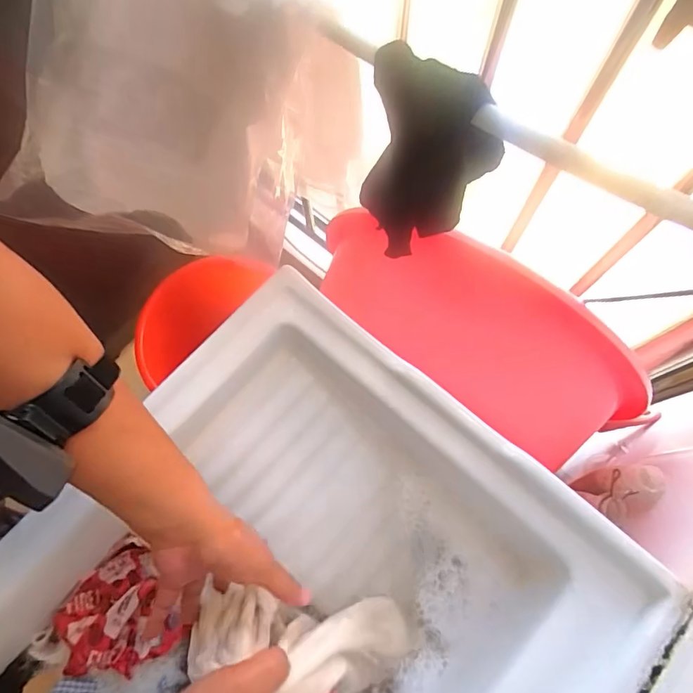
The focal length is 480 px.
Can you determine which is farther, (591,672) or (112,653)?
(112,653)

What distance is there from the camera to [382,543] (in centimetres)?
54.0

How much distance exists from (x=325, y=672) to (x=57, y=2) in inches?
28.73

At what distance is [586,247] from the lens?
573mm

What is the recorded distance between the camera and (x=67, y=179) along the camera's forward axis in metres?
0.551

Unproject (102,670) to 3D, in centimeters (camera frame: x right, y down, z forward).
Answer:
(-25.7, 34.1, 50.3)

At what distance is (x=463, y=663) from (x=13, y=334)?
51.8 centimetres

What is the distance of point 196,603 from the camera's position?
0.467 m

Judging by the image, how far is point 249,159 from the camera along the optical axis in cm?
52.2

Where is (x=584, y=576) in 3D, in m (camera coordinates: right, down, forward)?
(0.222, 0.215, 0.446)

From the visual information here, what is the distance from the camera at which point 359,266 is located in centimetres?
65.3

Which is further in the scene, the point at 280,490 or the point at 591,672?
the point at 280,490

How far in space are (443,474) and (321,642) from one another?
0.714 ft

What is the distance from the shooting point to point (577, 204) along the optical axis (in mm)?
541

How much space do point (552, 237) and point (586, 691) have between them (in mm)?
470

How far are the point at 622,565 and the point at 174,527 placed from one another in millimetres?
393

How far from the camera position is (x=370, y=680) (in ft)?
1.626

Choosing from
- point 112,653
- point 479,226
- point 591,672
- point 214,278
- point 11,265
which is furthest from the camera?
point 214,278

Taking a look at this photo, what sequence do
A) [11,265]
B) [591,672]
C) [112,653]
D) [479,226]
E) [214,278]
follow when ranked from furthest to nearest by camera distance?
1. [214,278]
2. [479,226]
3. [112,653]
4. [591,672]
5. [11,265]

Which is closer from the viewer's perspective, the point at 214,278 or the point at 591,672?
the point at 591,672

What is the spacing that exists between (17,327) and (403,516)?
419 millimetres

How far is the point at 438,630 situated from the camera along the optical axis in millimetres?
510

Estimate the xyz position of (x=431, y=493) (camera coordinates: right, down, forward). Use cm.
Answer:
(9.7, 16.7, 54.0)
